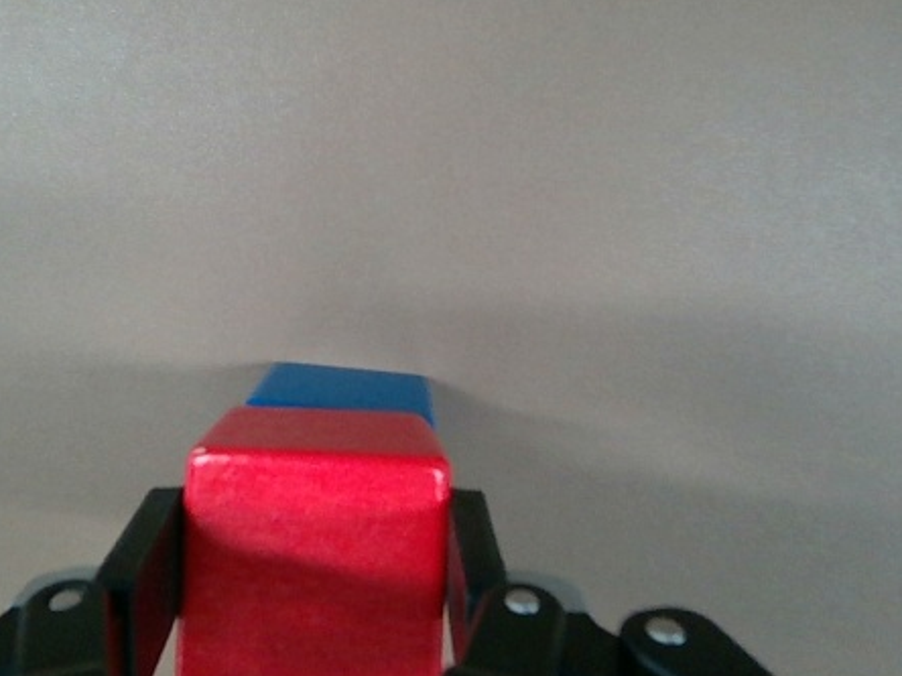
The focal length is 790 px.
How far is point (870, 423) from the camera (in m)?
0.238
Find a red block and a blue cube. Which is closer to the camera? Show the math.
Red block: pixel (313, 581), depth ≈ 14.5 cm
Blue cube: pixel (352, 386), depth ≈ 22.9 cm
Comparison: 14.5 < 22.9
Answer: red block
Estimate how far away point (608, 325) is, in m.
0.239
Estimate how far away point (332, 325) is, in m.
0.241
